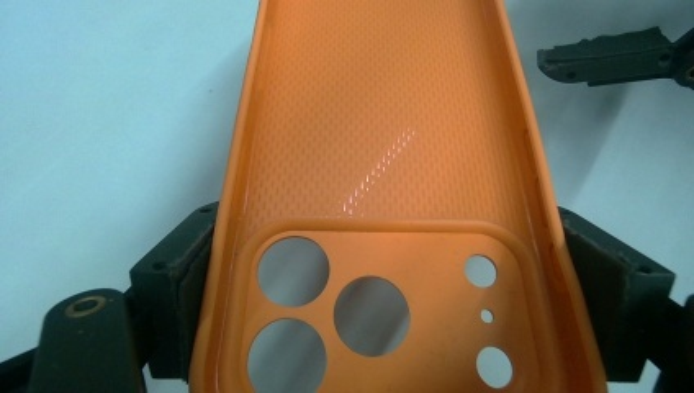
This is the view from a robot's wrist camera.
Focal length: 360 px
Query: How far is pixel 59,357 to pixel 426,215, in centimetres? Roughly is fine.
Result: 8 centimeters.
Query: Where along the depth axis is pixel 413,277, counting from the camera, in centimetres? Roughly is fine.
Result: 8 centimeters.
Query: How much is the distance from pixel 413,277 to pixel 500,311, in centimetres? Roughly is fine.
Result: 2 centimeters.
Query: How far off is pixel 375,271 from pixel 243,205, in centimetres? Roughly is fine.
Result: 4 centimeters.
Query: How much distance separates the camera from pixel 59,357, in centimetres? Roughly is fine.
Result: 5 centimeters.
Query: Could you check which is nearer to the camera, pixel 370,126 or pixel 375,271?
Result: Pixel 375,271.
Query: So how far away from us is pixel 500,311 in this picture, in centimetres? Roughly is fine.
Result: 8 centimeters.
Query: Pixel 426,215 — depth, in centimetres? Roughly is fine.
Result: 9 centimeters.
